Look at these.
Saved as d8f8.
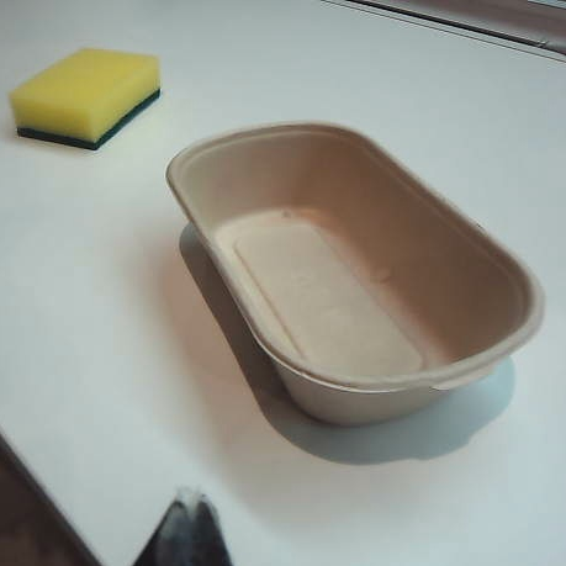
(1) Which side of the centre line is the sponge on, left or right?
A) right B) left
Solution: B)
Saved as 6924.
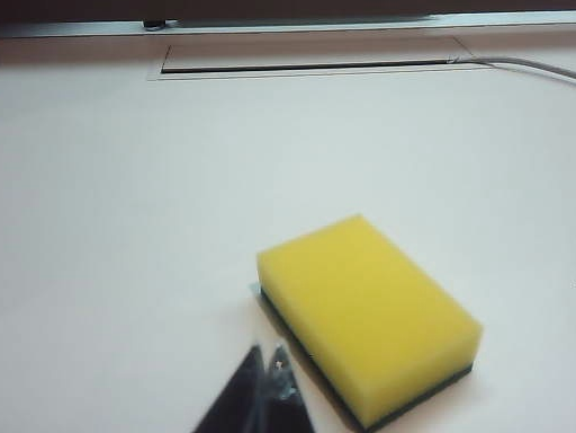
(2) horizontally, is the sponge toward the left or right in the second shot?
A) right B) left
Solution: A)
